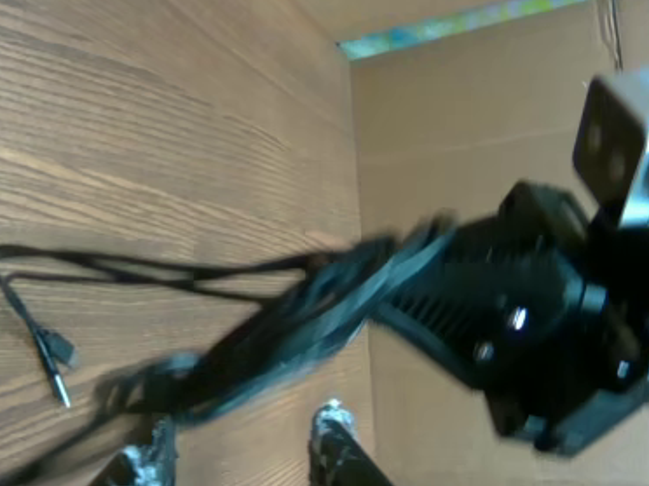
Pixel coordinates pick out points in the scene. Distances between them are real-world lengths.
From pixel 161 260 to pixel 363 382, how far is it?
592 mm

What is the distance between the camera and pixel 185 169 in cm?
59.3

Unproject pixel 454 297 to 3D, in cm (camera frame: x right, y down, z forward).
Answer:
(4.8, 2.0, 22.1)

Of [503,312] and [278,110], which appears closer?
[503,312]

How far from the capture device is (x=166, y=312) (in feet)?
1.78

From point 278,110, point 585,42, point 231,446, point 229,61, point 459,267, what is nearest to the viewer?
point 459,267

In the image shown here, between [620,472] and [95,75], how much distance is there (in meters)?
0.93

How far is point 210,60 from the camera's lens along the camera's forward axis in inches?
26.00

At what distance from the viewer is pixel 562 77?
3.291ft

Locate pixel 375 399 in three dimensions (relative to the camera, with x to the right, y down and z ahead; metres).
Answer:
(0.092, 0.292, 1.074)

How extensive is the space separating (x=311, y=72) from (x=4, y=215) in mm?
660

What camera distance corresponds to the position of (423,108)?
1091 mm

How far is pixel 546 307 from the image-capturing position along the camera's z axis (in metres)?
0.22

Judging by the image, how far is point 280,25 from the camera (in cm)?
85.7

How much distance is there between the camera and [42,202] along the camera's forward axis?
41.4 cm

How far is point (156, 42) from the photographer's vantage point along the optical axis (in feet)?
1.86

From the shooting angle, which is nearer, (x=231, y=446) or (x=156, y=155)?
(x=156, y=155)

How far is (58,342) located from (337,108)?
0.75 metres

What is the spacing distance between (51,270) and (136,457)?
0.39m

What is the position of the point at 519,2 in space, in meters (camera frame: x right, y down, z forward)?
(0.334, -0.419, 1.032)

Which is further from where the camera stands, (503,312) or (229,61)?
(229,61)

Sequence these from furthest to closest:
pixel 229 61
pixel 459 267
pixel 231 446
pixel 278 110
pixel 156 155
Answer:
pixel 278 110 → pixel 229 61 → pixel 231 446 → pixel 156 155 → pixel 459 267

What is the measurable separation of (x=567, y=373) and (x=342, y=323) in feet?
0.38
